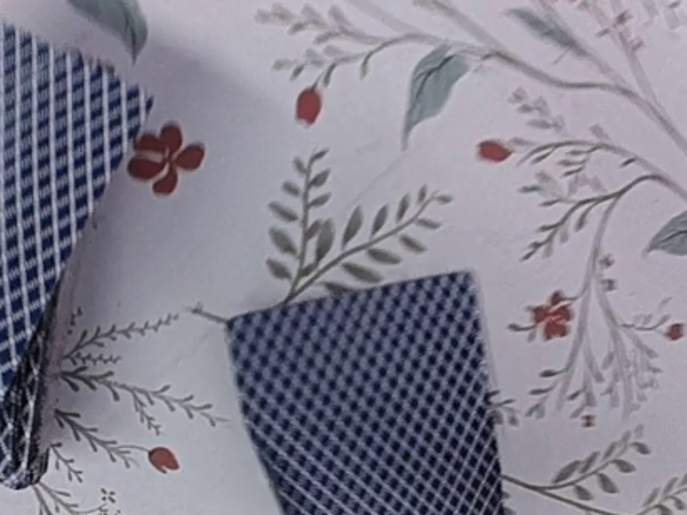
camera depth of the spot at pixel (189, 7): 13.0 centimeters
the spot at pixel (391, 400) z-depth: 13.1 centimeters
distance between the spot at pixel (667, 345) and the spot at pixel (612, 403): 2.9 centimeters
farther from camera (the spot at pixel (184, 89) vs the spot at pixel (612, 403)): The spot at pixel (612, 403)
